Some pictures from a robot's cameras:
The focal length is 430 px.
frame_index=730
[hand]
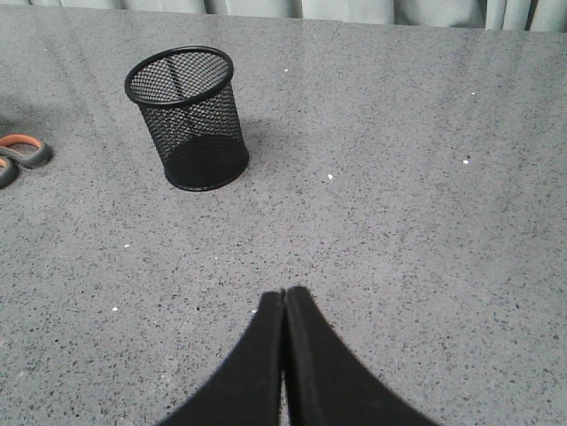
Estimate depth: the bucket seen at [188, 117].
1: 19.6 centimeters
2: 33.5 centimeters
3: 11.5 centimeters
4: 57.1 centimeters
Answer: 2
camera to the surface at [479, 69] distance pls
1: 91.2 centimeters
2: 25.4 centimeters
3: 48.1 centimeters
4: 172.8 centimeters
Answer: 3
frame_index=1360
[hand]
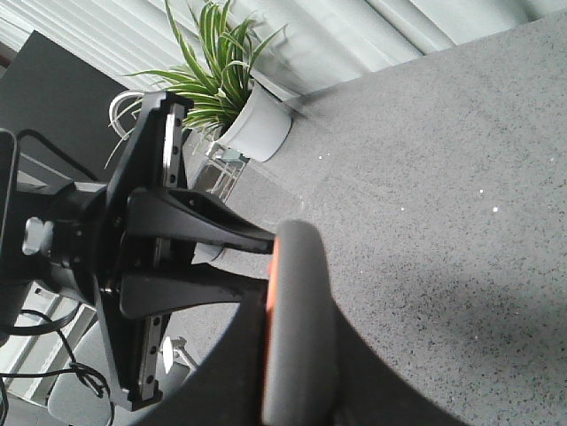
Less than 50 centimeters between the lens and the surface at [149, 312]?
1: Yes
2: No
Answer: 1
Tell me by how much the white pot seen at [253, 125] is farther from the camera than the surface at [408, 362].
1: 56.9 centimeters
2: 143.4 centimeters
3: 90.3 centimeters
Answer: 1
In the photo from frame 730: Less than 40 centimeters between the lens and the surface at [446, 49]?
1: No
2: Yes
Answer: 1
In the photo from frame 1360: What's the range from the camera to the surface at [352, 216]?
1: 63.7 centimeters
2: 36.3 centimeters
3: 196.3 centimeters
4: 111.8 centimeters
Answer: 1
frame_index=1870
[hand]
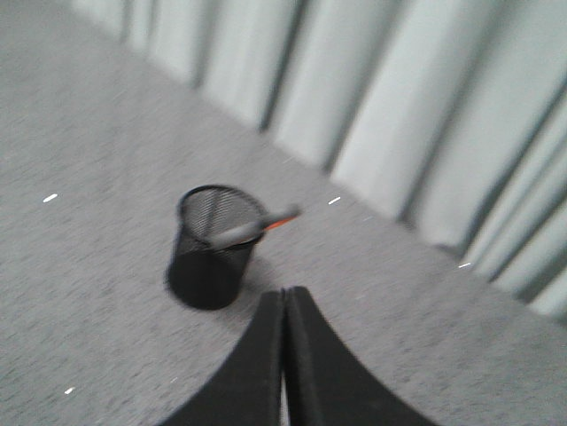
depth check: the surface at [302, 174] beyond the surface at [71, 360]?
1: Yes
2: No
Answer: 1
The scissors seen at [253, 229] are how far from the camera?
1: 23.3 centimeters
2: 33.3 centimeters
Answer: 2
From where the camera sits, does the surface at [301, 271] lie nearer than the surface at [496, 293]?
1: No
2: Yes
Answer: 2
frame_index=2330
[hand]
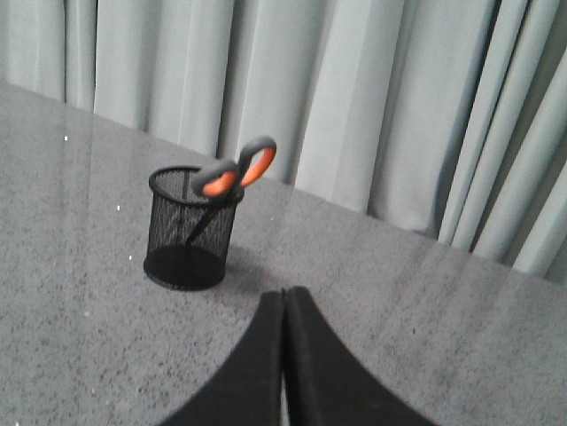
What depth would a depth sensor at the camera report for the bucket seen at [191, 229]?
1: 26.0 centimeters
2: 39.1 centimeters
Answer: 2
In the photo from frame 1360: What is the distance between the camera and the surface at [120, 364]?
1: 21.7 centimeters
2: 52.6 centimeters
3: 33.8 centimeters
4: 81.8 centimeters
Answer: 1
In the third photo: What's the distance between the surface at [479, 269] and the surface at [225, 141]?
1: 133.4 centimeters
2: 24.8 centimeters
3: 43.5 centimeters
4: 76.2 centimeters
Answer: 3
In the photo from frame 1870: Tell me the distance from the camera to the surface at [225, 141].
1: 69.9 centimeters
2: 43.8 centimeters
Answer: 1
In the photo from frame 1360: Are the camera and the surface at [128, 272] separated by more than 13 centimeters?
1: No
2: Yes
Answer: 2
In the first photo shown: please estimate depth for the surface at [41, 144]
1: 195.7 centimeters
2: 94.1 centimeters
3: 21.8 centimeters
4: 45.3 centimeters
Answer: 4
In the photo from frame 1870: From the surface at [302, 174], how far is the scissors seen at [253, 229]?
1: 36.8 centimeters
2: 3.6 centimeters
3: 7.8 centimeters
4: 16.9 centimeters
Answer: 1
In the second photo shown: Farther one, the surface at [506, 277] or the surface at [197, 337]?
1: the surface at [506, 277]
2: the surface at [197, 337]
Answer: 2
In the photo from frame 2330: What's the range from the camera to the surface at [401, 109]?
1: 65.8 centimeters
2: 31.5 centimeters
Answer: 1
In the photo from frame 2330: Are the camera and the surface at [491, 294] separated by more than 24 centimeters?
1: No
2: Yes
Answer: 2
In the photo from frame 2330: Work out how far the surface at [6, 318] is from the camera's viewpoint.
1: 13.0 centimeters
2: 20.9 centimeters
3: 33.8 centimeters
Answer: 3
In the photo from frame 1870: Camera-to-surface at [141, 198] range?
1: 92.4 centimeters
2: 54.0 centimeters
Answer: 2
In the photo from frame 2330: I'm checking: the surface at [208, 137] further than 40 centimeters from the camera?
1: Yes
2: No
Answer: 1
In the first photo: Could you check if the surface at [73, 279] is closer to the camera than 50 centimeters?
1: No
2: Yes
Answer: 2
